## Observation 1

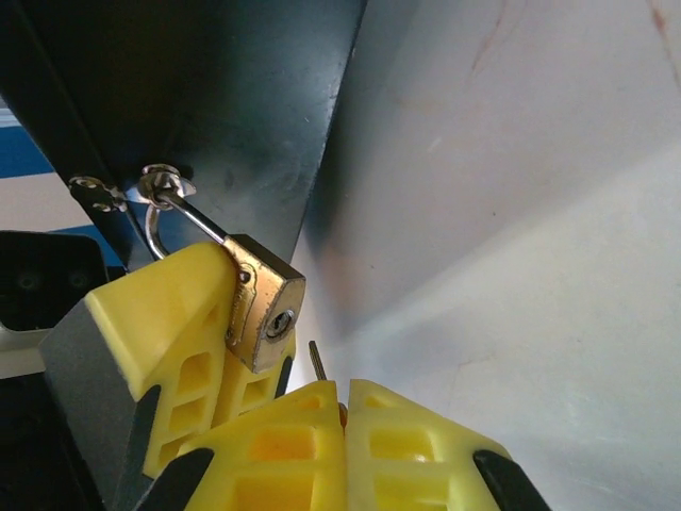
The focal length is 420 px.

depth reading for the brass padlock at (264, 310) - 4.3 inches.
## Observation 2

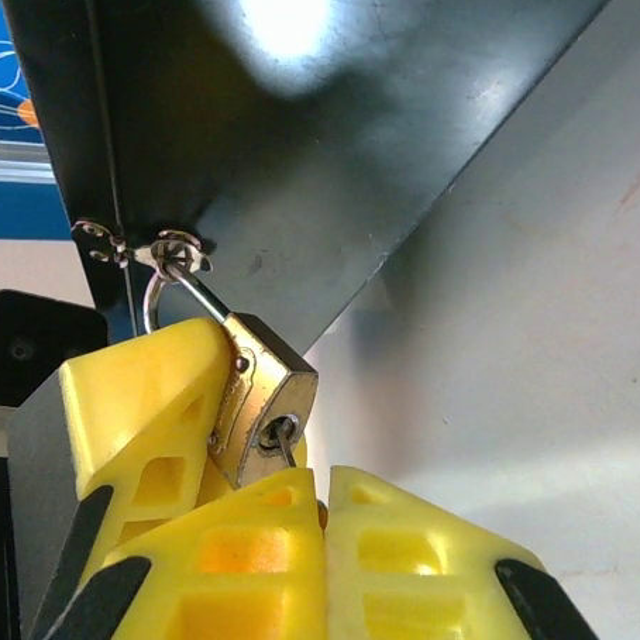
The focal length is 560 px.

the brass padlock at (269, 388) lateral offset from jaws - Left by 0.4 inches.
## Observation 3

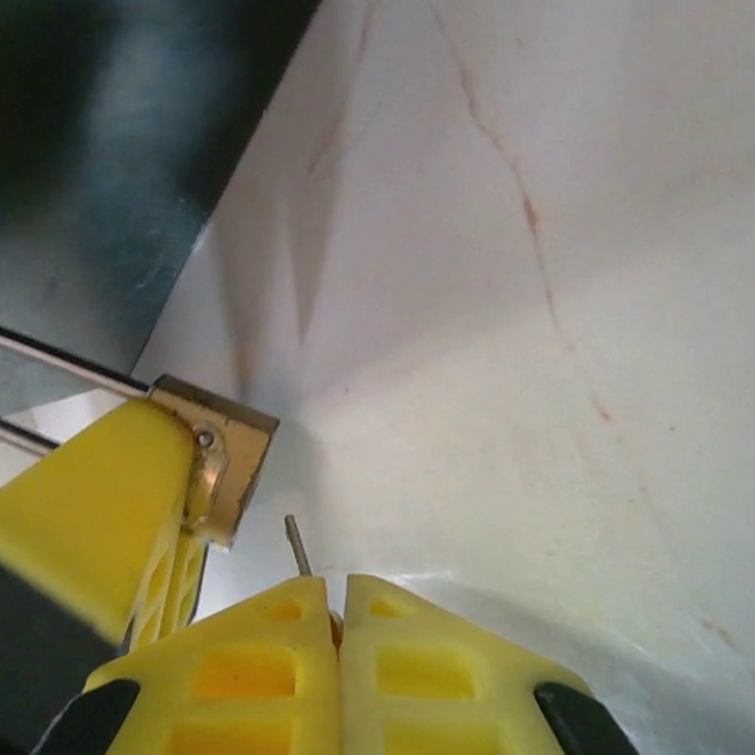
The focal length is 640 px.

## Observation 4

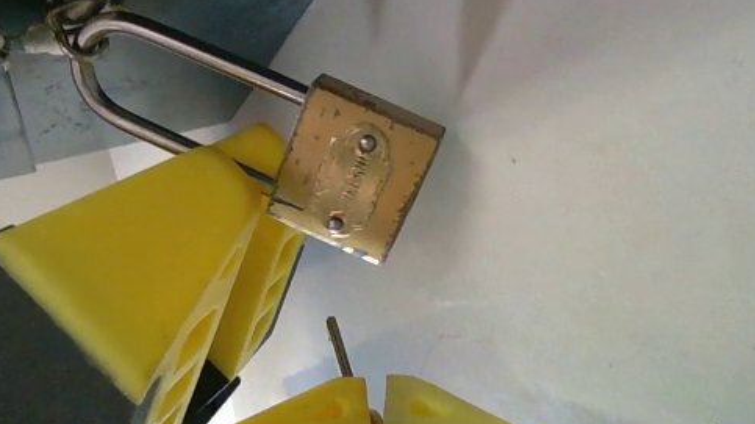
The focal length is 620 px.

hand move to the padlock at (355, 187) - Left by 0.2 inches / up by 0.9 inches / forward by 1.2 inches.
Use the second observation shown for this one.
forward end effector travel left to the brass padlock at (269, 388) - 0.9 inches.
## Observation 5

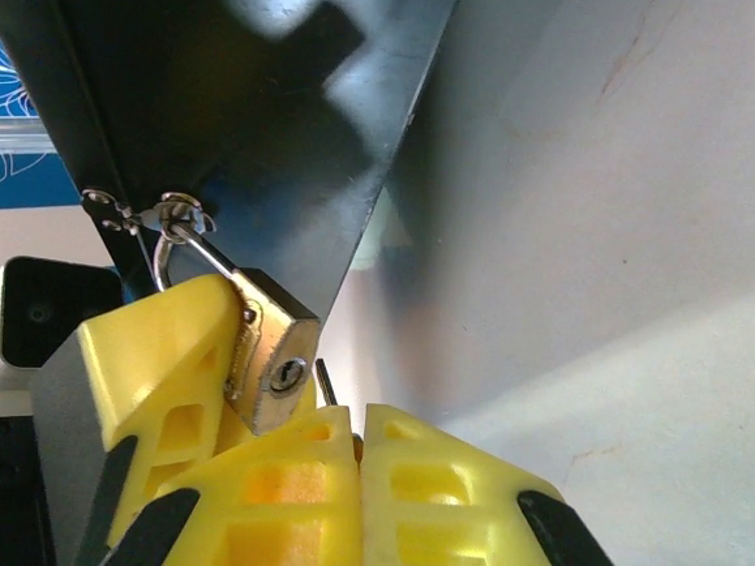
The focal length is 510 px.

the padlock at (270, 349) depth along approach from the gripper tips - 0.8 inches.
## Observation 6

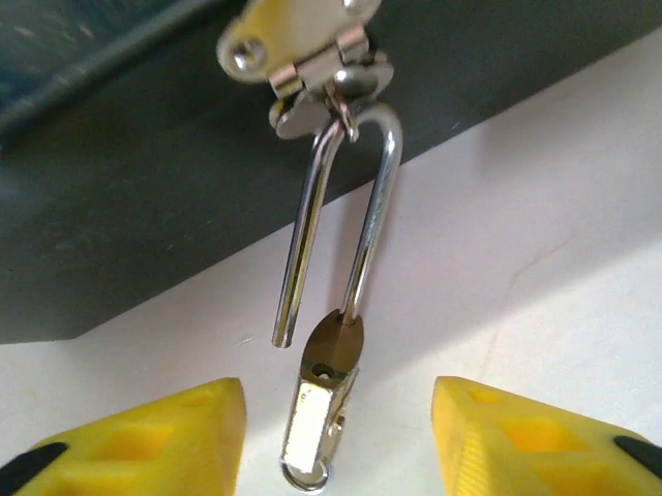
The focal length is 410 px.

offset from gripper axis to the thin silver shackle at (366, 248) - Right by 0.3 inches / up by 1.0 inches.
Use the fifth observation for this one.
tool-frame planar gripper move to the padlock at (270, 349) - Left by 0.8 inches / up by 0.1 inches.
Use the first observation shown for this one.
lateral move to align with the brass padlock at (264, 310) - Left by 0.8 inches.
